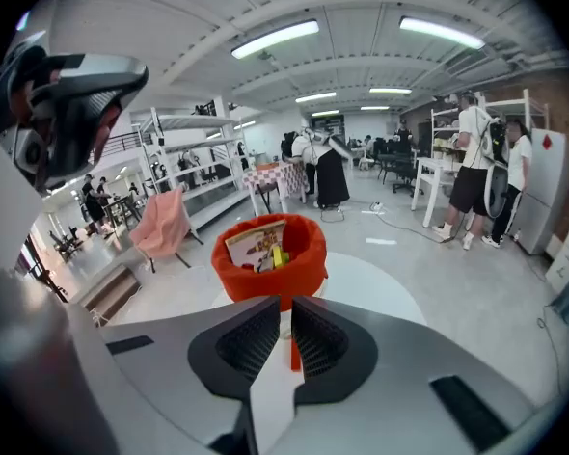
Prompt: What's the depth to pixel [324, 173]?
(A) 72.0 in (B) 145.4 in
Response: (A) 72.0 in

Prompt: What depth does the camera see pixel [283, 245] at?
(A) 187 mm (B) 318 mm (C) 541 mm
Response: (B) 318 mm

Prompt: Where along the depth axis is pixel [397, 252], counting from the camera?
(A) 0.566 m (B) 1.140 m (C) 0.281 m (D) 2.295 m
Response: (B) 1.140 m

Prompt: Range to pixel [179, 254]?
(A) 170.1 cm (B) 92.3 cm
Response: (A) 170.1 cm

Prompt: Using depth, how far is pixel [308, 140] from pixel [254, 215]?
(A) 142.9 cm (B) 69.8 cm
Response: (A) 142.9 cm

